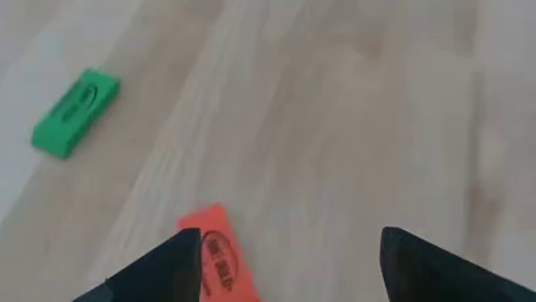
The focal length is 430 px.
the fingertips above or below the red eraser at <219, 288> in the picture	above
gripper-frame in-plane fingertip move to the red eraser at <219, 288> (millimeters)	left 23 and down 37
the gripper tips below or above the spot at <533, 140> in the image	below
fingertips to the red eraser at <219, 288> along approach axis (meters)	0.036
